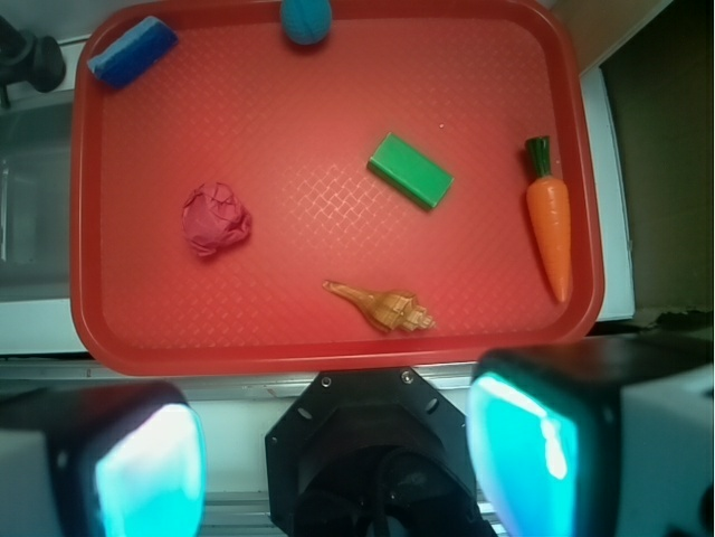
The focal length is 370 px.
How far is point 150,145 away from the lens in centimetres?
29.1

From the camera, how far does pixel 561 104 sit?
0.966ft

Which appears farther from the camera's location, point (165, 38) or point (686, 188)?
point (165, 38)

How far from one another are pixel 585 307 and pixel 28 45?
51.0 centimetres

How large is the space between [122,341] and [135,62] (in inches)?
8.95

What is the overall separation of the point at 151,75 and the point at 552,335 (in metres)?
0.39

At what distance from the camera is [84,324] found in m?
0.27

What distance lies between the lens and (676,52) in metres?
0.23

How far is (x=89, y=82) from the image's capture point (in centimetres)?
28.6

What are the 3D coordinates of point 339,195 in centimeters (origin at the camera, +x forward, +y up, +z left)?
(29.1, 6.2, 0.0)

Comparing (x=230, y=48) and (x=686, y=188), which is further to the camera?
(x=230, y=48)

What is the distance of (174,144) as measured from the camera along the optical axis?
0.29 metres

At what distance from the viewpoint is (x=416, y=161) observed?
282mm

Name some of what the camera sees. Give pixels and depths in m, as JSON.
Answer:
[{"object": "tray", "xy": [336, 356], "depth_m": 0.272}, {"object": "ball", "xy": [304, 20], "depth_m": 0.269}]

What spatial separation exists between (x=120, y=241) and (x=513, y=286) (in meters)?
0.32

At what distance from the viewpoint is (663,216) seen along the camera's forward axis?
0.27 metres

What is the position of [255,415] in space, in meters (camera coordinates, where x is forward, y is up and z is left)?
(0.281, -0.109, 0.065)
